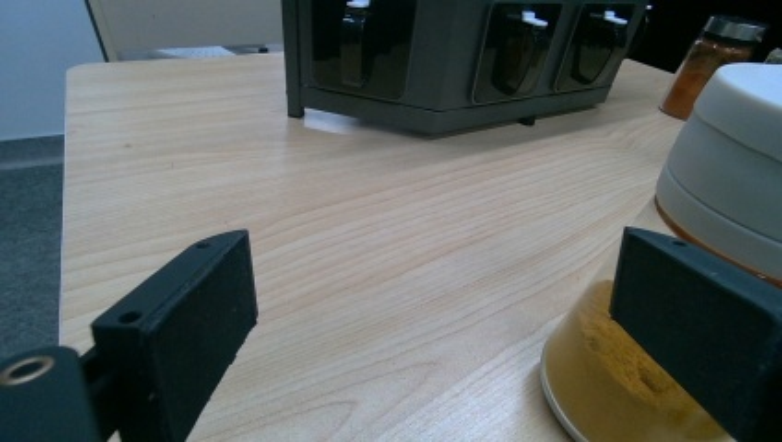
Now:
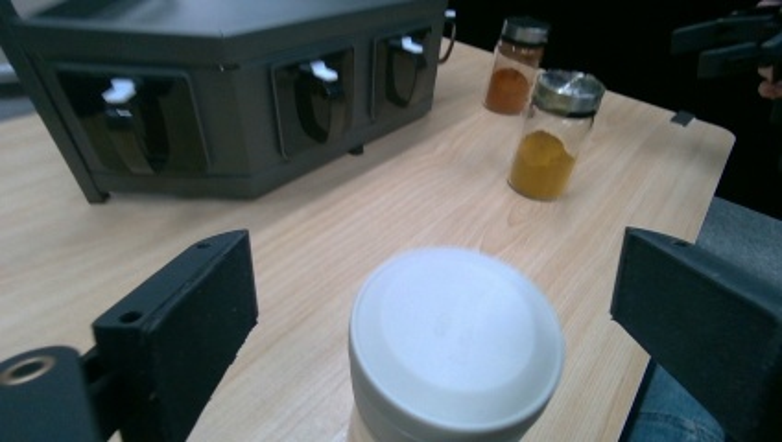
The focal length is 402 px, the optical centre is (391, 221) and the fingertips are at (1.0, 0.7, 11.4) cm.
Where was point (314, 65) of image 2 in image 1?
[525, 13]
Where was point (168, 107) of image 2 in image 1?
[387, 27]
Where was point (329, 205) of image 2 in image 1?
[502, 157]
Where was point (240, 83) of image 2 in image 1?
[460, 12]
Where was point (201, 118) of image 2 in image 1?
[411, 43]
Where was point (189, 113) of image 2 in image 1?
[402, 34]
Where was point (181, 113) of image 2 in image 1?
[396, 34]
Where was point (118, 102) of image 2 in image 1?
[359, 6]
